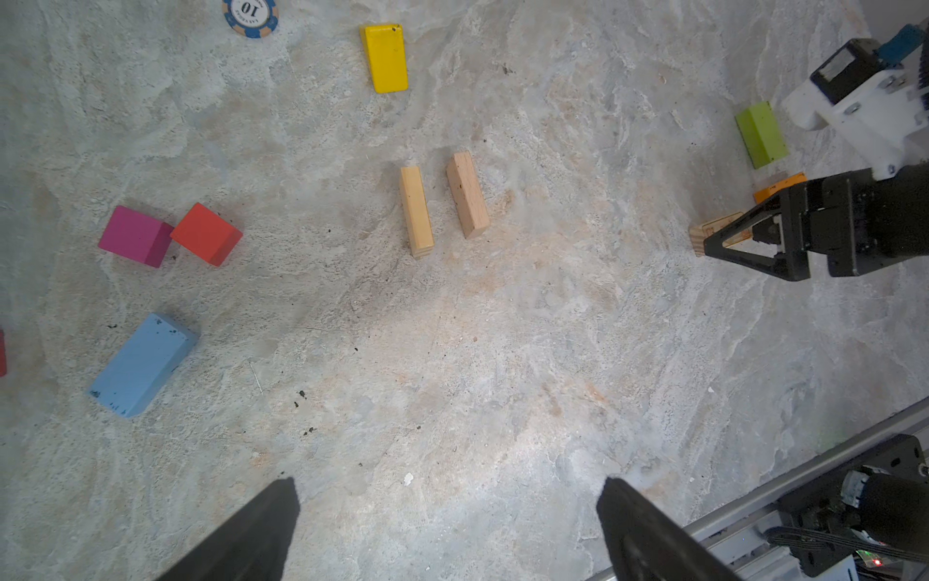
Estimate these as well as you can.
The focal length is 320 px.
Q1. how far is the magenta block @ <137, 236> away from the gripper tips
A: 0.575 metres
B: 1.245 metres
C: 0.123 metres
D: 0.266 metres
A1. D

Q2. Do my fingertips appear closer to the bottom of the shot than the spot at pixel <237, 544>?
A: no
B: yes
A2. A

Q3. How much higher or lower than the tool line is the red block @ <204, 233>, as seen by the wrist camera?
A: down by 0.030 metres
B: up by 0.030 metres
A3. B

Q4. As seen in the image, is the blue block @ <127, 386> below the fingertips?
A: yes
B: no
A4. B

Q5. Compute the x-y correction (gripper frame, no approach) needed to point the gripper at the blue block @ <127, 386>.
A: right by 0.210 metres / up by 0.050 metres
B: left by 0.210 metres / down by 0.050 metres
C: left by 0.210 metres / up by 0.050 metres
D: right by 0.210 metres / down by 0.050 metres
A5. B

